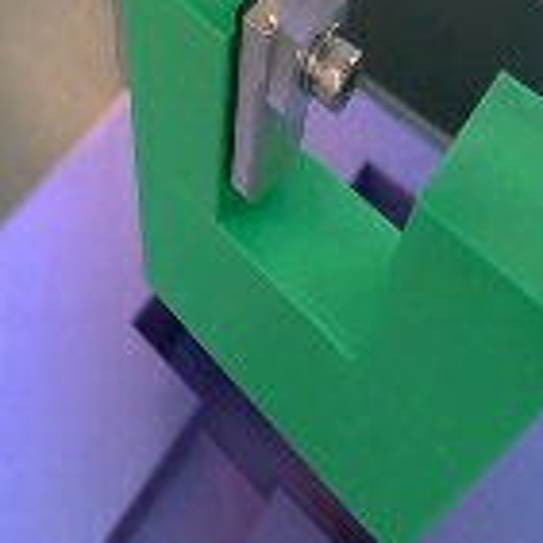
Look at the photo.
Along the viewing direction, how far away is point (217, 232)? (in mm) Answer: 150 mm
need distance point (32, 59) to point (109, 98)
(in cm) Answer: 5.3 cm
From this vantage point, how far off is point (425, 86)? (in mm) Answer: 361 mm
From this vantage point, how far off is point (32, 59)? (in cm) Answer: 33.6 cm
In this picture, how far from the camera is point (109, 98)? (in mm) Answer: 331 mm
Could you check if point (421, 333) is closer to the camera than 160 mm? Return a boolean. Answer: true
